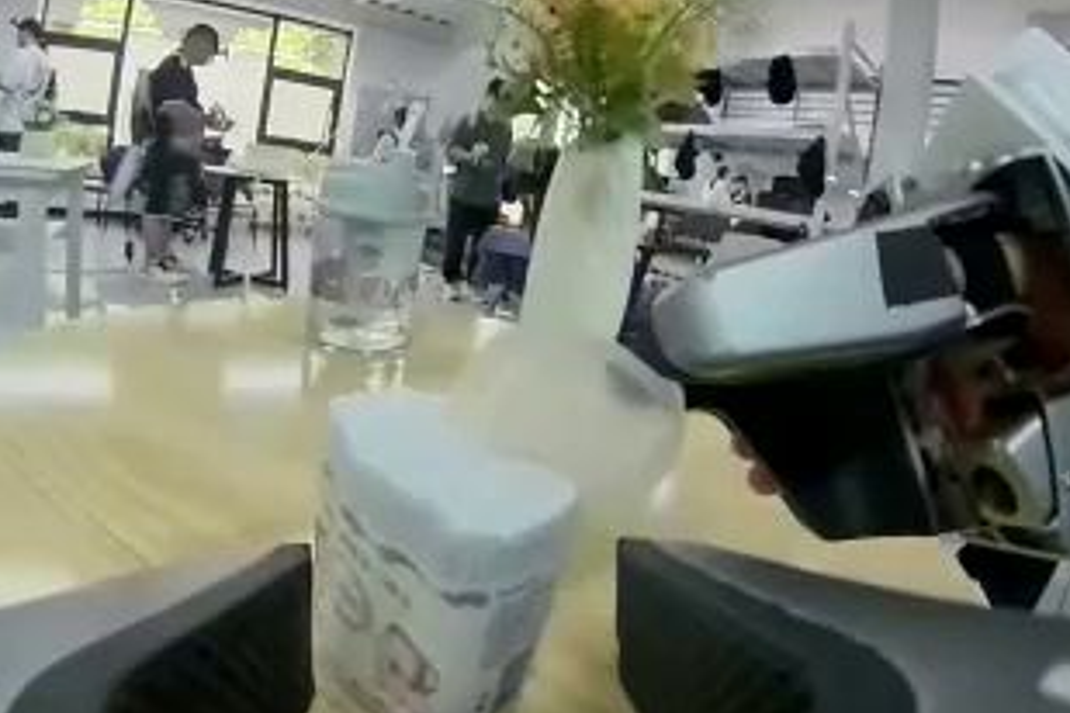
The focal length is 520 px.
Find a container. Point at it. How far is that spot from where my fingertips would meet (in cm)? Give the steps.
Where the fingertips would meet: pixel (514, 533), depth ≈ 11.0 cm
Container: pixel (368, 233), depth ≈ 39.6 cm
Forward = object depth − fingertip depth = 39.6 − 11.0 = 28.6 cm
Right of the fingertips ≈ -9.3 cm
Down from the fingertips ≈ -10.1 cm
Straight-line distance = √(forward² + right² + down²) = √(28.6² + (-9.3)² + (-10.1)²) = 31.7 cm
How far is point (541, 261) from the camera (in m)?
0.344
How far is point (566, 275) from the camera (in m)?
0.335
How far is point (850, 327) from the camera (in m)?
0.098
